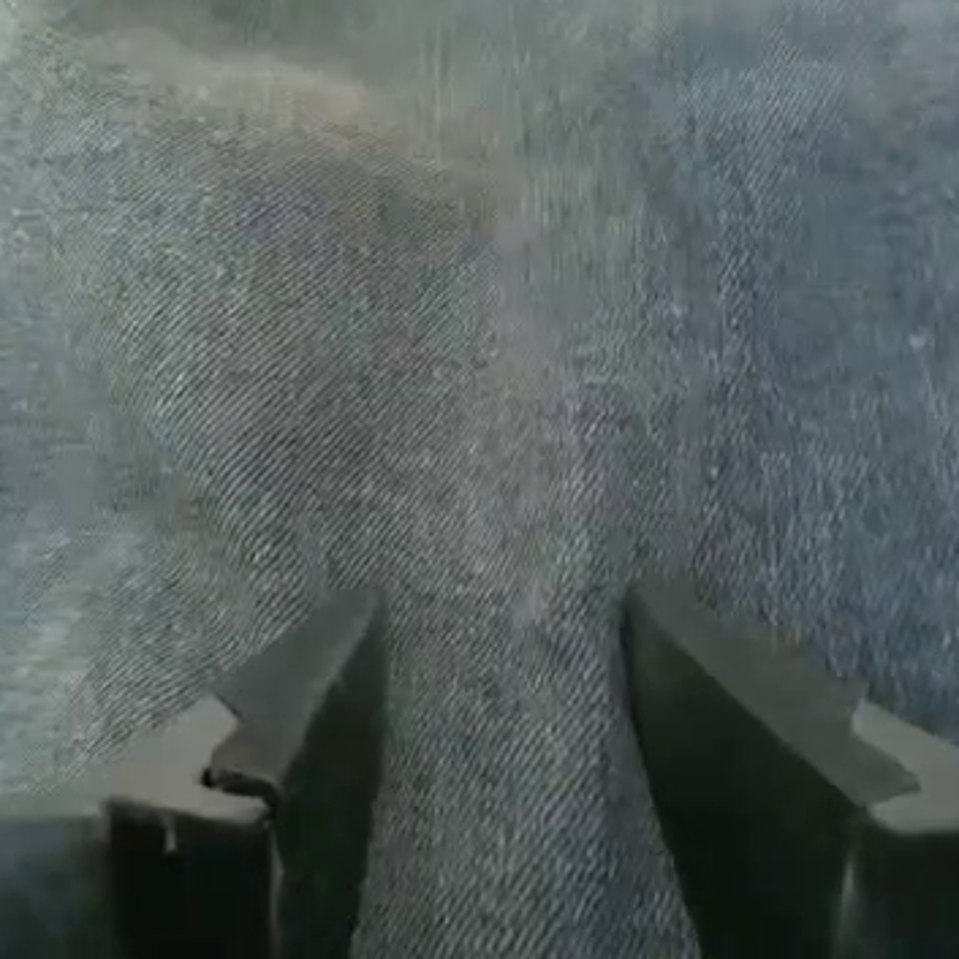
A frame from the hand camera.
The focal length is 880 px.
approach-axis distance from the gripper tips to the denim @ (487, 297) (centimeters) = 3.8
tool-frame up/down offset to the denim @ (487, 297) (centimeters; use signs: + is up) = 3.4
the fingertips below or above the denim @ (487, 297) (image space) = below
